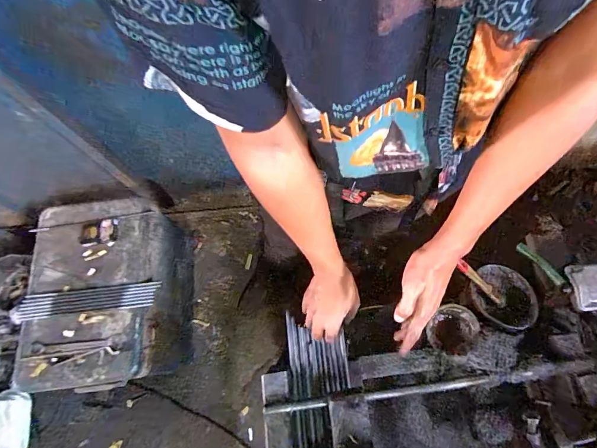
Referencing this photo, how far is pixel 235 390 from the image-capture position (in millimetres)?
1213

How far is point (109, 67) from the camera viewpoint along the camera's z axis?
0.809 meters

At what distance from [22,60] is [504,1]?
0.781 m

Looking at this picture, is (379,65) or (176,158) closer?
(379,65)

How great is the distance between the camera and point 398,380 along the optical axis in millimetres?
597

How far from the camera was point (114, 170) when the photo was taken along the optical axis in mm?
1063

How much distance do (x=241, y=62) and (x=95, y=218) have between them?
0.968 m

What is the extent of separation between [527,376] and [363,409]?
0.855 feet

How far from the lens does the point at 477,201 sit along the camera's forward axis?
0.383m

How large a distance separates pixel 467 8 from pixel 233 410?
125.9 centimetres

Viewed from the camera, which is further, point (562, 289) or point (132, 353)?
point (132, 353)

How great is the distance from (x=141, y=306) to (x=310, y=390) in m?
0.565

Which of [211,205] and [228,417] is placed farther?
[211,205]

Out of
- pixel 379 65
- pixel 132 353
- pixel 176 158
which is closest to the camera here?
pixel 379 65

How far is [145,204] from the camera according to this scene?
3.558 feet

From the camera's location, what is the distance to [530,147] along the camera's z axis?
33.4 centimetres

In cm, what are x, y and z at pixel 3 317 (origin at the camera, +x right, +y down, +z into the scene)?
(-90.2, 29.0, 121.5)

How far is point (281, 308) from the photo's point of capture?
137.4 cm

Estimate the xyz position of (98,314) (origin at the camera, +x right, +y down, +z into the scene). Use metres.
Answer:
(-0.520, 0.239, 1.007)

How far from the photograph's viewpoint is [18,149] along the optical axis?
93.4 cm

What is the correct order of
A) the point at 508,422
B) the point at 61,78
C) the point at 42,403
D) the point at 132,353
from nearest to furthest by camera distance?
the point at 508,422, the point at 61,78, the point at 132,353, the point at 42,403

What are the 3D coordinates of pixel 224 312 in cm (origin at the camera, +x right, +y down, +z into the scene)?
(-26.0, 32.2, 133.8)

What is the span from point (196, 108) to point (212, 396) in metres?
1.115
